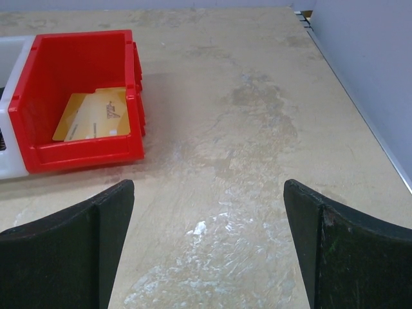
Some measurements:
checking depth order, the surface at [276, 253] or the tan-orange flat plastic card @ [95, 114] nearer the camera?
the surface at [276, 253]
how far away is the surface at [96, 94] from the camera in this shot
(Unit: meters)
0.35 meters
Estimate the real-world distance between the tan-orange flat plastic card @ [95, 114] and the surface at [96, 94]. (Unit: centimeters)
4 centimeters
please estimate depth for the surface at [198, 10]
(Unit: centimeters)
54 centimeters
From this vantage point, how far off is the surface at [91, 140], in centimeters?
26 centimeters
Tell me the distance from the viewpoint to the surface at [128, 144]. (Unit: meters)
0.27 meters
